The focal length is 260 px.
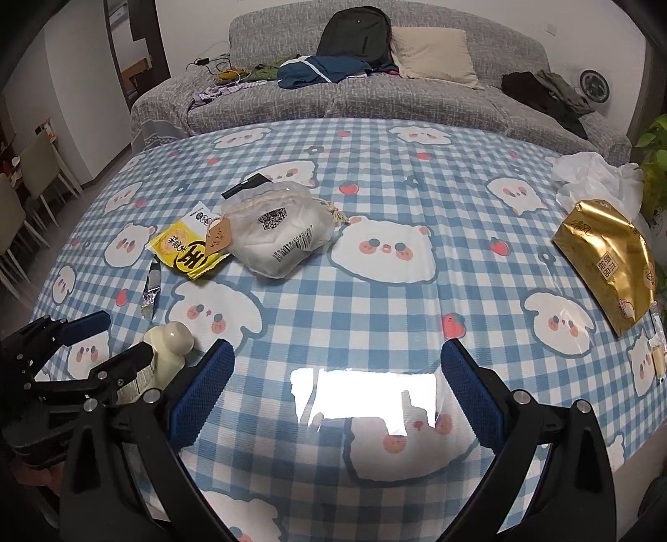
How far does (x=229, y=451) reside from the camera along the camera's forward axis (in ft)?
0.451

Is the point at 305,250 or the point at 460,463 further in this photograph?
the point at 305,250

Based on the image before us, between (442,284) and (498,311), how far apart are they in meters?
0.058

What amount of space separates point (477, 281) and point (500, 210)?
4.99 inches

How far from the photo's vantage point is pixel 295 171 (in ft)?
1.061

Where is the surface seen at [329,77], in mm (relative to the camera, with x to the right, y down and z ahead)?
(-45, -798, 837)

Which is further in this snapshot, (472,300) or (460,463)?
(472,300)

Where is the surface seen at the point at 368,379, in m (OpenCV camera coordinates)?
(0.020, 0.076, 0.170)

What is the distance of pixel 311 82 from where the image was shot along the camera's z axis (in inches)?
31.73

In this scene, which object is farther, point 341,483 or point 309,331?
point 309,331

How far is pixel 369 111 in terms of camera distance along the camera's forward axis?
757mm

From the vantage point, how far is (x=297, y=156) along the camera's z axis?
34.7cm

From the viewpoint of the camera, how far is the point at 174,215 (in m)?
0.288

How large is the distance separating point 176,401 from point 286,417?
0.111 meters

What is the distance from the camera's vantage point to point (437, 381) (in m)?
0.165

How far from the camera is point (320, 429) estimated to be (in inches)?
5.91

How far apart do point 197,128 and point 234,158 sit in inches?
28.58
